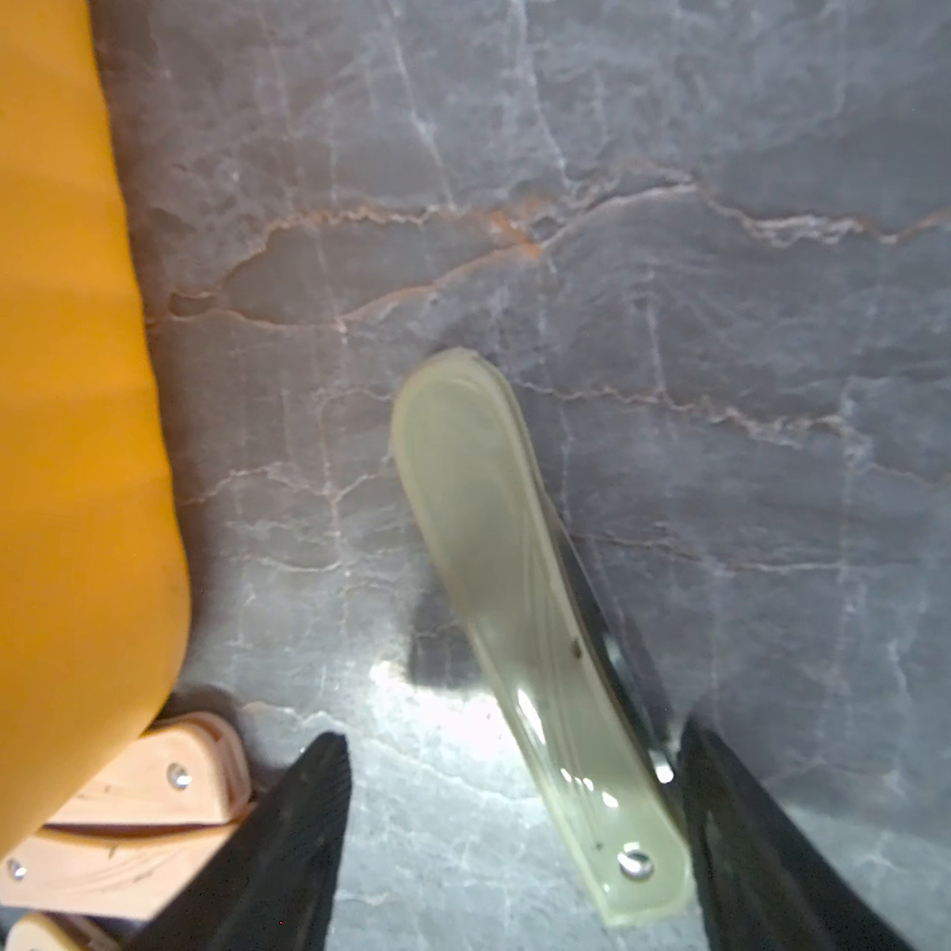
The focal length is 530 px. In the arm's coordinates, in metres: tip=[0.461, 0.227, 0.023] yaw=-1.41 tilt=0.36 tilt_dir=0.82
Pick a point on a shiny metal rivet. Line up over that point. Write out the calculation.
Shiny metal rivet: at (635, 860)
Where the gripper would land: (513, 756)
Error right in the picture ≈ 0.023 m
Error up in the picture ≈ -0.017 m
Picture right, in the arm's axes = (cos(yaw), sin(yaw)) = (cos(-1.41), sin(-1.41)) = (0.160, -0.987)
Picture up, in the arm's axes = (-sin(yaw), cos(yaw)) = (0.987, 0.160)
Move = error right × picture right + error up × picture up = 0.023 × (0.160, -0.987) + (-0.017) × (0.987, 0.160) = (-0.013, -0.025) m
Goal = tip + move = (0.461, 0.227) + (-0.013, -0.025) = (0.448, 0.202) m
Length of the move = √((-0.013)² + (-0.025)²) = 0.028 m
Lined up already (within 0.02 m)? 0.028 ≥ 0.02, so no
